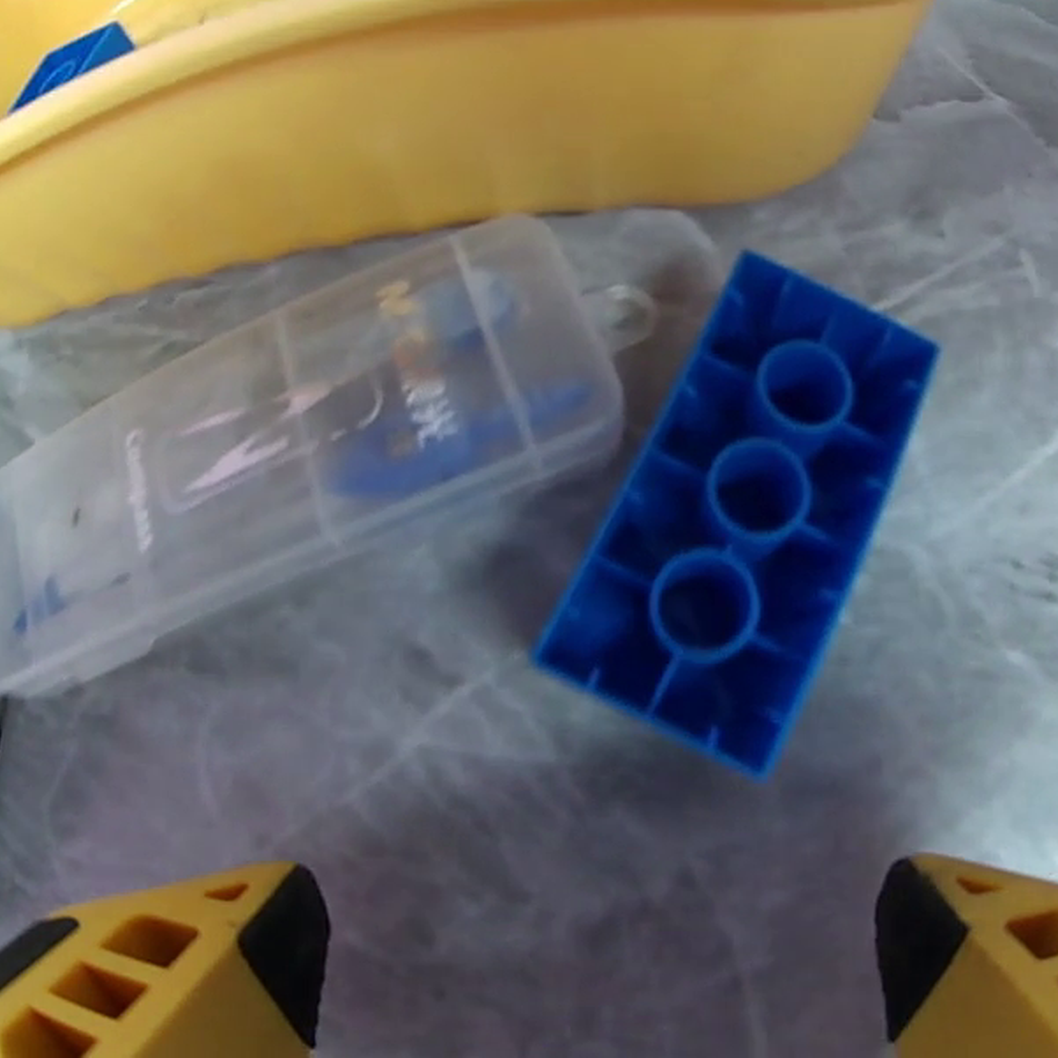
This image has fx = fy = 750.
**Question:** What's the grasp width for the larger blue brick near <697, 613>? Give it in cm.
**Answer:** ~3.1cm

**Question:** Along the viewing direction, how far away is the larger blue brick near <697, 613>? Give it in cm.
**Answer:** ~9.2cm

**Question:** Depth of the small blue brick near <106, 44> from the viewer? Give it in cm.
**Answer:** ~11.7cm

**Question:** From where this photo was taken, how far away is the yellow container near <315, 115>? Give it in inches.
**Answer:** ~3.1in

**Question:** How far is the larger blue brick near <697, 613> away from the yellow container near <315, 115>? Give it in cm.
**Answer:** ~8.3cm

